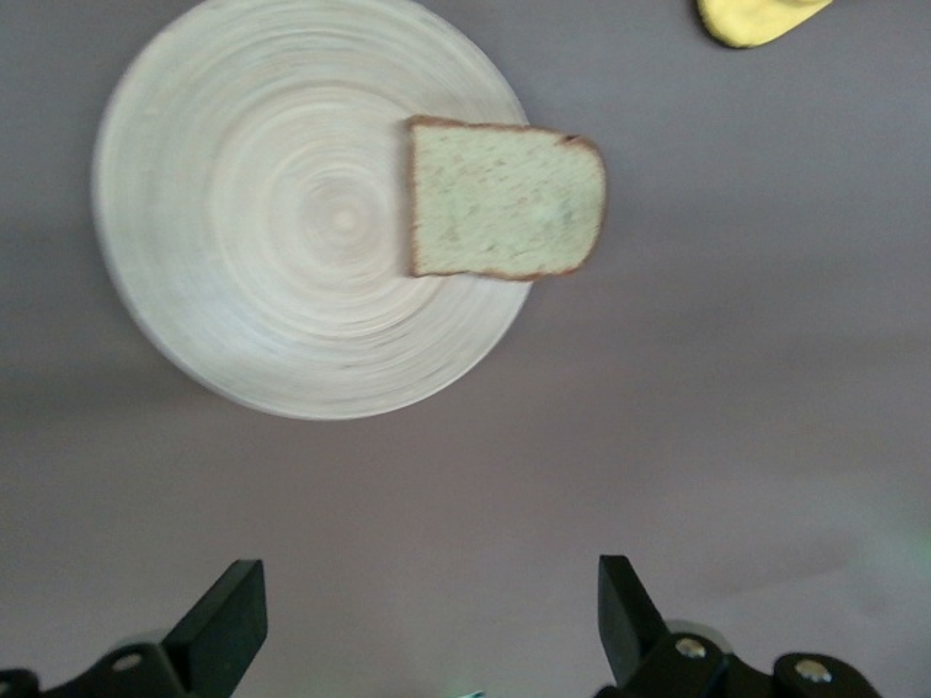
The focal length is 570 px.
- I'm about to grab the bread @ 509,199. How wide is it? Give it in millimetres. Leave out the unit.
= 141
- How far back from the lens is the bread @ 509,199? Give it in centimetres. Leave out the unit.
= 40.9
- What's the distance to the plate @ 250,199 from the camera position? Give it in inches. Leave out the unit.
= 15.8
